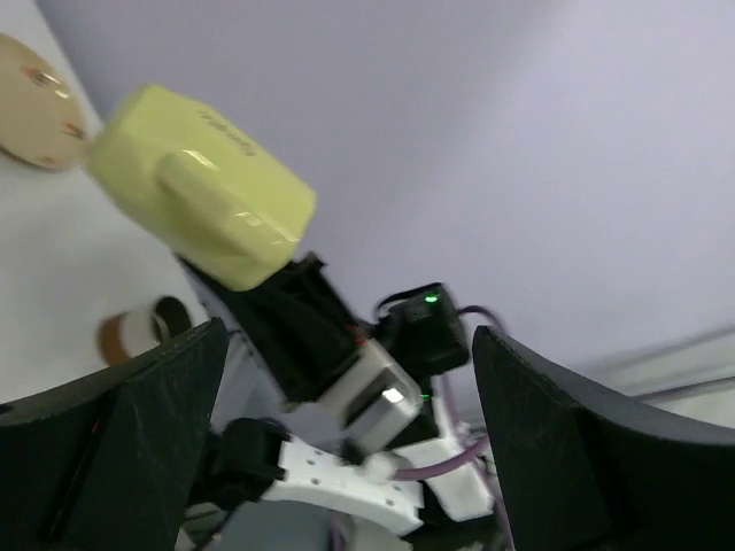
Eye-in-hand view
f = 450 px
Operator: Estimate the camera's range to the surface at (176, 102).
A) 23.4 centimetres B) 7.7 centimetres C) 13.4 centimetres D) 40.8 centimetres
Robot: A) 23.4 centimetres
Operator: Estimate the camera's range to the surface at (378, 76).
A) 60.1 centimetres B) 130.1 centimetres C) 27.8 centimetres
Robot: A) 60.1 centimetres
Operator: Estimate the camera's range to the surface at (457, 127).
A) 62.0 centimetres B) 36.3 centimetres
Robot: A) 62.0 centimetres
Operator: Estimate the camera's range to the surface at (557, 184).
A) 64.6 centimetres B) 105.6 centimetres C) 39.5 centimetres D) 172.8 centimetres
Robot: A) 64.6 centimetres
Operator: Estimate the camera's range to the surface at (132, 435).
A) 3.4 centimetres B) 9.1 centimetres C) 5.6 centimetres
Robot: B) 9.1 centimetres
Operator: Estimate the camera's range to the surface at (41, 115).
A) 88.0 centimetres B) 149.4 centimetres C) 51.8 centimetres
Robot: C) 51.8 centimetres
